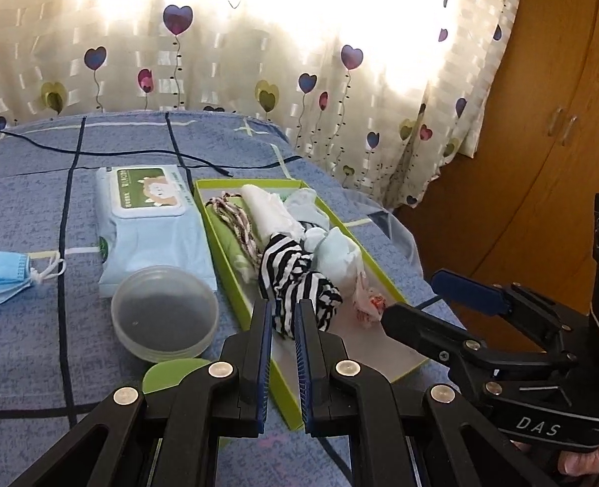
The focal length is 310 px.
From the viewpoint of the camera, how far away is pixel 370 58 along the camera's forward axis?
0.66 meters

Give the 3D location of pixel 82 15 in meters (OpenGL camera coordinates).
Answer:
(-0.361, 0.384, -0.311)

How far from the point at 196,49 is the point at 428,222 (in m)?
0.91

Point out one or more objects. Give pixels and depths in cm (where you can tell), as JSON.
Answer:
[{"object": "wooden wardrobe", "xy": [582, 95]}, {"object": "wipes pack", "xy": [152, 220], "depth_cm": 21.9}, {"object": "green box", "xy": [232, 256], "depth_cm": 27.8}, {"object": "clear round lid", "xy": [164, 313]}, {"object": "striped black-and-white cloth", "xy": [297, 276], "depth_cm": 25.2}, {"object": "black cable", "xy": [133, 152]}]

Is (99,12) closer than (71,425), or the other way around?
(71,425)

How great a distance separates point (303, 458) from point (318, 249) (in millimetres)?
185

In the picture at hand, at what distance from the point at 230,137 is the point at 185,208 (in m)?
0.31

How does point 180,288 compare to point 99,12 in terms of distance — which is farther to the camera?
point 99,12

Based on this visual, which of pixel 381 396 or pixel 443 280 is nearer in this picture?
pixel 381 396

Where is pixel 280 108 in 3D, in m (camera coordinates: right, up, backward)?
(-0.041, 0.310, -0.660)

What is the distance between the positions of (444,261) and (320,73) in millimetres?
761

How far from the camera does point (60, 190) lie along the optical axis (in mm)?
288

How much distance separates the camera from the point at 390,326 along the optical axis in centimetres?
14.5

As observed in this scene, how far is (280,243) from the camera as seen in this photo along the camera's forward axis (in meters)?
0.26

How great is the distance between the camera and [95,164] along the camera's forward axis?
354 millimetres

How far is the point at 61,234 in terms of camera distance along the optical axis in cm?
24.4

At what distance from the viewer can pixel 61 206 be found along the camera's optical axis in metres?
0.27

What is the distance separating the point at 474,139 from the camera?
33.31 inches
